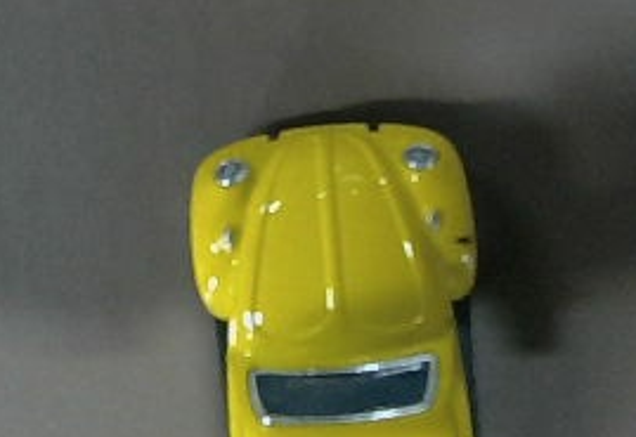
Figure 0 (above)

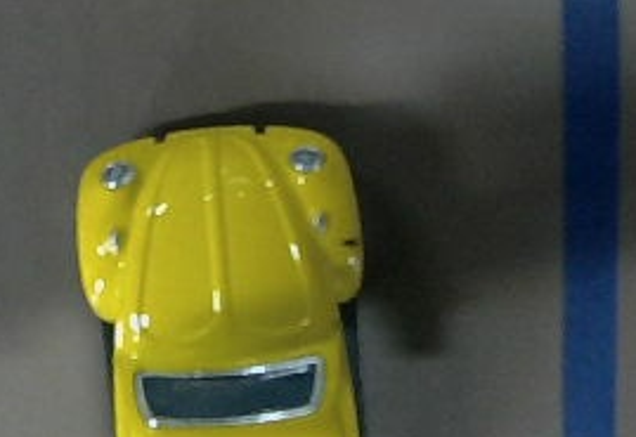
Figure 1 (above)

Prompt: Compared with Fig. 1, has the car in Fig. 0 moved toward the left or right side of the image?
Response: right

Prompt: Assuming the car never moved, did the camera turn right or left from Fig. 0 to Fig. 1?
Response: right

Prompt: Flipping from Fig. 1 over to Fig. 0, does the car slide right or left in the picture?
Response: right

